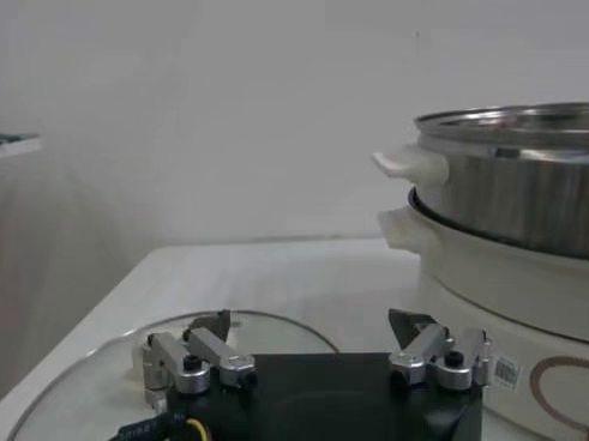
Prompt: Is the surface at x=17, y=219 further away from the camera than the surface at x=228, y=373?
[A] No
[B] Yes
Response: B

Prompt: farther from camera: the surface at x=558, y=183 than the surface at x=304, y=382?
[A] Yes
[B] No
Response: A

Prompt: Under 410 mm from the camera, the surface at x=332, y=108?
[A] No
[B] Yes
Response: A

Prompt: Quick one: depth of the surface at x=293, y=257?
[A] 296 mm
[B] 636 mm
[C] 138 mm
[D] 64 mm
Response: B

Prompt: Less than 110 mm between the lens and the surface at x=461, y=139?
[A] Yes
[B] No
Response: B

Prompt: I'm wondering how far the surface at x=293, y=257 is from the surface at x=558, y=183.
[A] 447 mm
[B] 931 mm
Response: A

